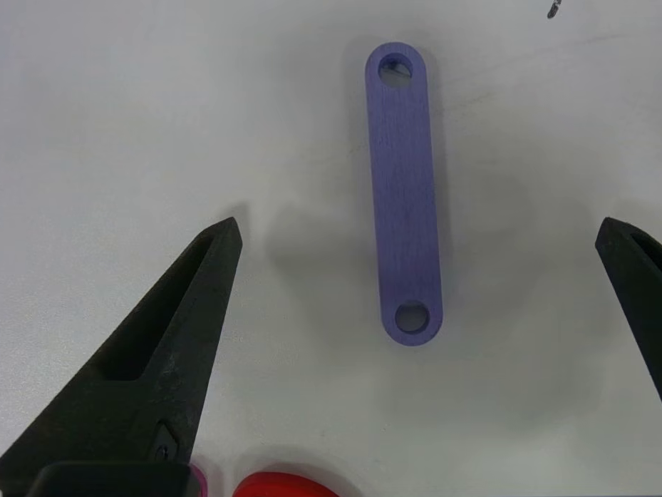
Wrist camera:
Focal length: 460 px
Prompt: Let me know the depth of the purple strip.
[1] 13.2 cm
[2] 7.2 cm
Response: 1

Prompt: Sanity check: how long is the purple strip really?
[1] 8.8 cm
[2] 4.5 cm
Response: 1

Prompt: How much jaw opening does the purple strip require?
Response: 1.8 cm.

